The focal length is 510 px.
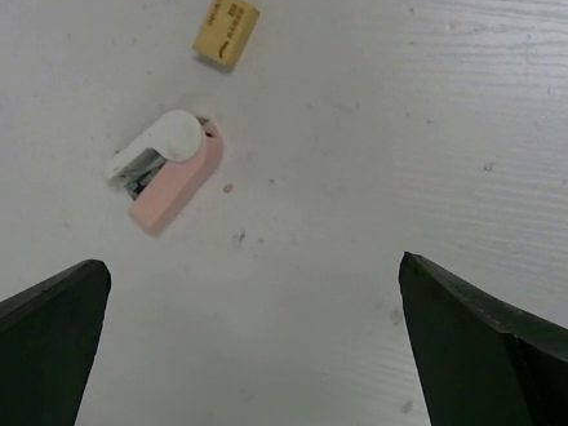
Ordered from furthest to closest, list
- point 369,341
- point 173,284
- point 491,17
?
point 173,284 → point 369,341 → point 491,17

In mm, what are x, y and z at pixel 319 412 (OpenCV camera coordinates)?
(18, 104, 268)

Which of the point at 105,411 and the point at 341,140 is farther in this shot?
the point at 105,411

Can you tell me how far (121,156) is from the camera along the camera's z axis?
10.15 inches

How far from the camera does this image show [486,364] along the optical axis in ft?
0.30

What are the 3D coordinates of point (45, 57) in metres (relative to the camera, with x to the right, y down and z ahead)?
(-0.141, -0.092, 0.295)

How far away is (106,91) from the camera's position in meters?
0.29

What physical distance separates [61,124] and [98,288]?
18.9 centimetres

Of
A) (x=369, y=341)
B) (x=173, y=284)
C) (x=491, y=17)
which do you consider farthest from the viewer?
(x=173, y=284)

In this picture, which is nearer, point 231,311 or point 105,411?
point 231,311

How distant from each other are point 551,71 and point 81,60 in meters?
0.24

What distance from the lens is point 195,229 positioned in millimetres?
278

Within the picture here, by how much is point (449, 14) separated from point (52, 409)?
22.3 cm

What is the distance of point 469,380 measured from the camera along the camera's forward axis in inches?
3.93

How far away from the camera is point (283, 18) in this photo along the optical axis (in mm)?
255

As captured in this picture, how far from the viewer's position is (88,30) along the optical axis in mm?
286

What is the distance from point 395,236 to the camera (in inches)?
9.85

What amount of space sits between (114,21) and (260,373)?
21.1 centimetres

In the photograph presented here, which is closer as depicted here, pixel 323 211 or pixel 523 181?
pixel 523 181

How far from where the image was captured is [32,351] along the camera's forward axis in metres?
0.10

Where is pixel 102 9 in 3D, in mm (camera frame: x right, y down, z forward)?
(-103, -115, 282)

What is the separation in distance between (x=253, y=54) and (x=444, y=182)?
115mm

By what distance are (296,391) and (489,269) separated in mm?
117
